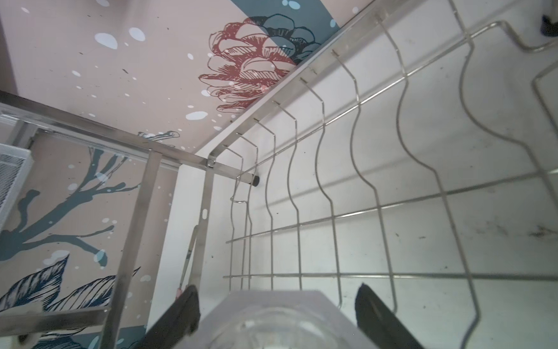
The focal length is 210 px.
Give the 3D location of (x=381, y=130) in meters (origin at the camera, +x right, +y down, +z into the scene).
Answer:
(0.095, -0.038, 0.197)

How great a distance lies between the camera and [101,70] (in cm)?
42.0

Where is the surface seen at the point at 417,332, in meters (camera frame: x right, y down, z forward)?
(0.093, 0.100, 0.144)

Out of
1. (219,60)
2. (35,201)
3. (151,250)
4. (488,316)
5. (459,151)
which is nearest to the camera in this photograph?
(488,316)

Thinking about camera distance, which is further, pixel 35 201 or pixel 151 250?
pixel 151 250

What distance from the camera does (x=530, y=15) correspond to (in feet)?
0.46

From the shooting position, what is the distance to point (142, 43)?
14.32 inches

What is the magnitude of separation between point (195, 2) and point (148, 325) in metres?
0.68

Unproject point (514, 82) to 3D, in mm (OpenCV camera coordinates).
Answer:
(153, -56, 138)

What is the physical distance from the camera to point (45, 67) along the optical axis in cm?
41.8

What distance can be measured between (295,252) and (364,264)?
7.8cm

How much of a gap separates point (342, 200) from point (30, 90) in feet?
2.29

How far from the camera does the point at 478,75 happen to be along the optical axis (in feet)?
0.50

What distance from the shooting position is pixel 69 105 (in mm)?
518

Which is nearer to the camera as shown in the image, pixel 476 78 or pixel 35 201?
pixel 476 78

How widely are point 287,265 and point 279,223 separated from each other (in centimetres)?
4.7

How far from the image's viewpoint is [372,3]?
272 mm

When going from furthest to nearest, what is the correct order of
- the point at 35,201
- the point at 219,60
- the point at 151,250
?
the point at 151,250 → the point at 35,201 → the point at 219,60

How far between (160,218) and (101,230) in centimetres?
14.6

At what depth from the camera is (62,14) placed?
1.071ft

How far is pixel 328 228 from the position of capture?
0.21 m

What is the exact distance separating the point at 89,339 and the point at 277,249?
0.62 m

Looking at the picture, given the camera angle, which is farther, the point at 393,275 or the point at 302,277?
the point at 302,277
